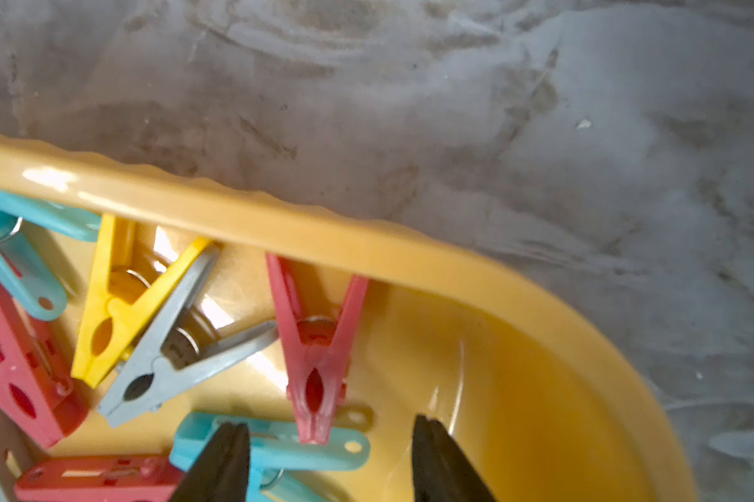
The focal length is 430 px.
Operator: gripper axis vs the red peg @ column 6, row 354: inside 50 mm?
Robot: No
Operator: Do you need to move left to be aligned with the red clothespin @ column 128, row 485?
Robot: Yes
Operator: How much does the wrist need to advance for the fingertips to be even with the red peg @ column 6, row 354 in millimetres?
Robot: 26
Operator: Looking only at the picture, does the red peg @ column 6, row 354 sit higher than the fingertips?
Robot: Yes
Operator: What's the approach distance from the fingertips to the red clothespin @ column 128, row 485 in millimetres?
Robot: 15
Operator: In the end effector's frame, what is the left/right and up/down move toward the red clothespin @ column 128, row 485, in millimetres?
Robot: left 62; down 40
